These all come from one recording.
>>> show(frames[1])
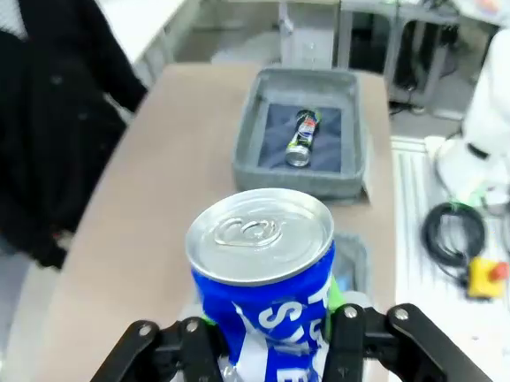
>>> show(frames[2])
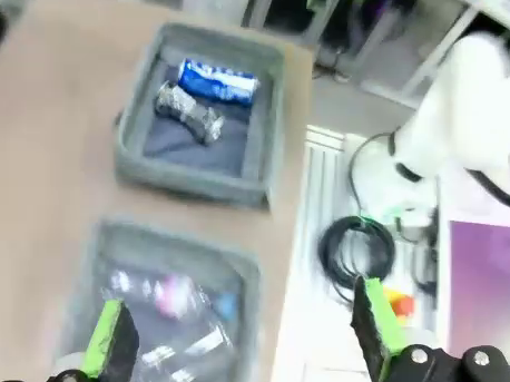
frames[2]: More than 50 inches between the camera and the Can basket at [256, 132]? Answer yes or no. No.
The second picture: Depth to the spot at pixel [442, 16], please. 104.5 inches.
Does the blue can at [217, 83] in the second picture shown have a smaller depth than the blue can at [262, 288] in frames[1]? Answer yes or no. No.
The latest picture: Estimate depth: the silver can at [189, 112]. 24.3 inches.
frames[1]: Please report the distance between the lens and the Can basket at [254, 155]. 24.5 inches.
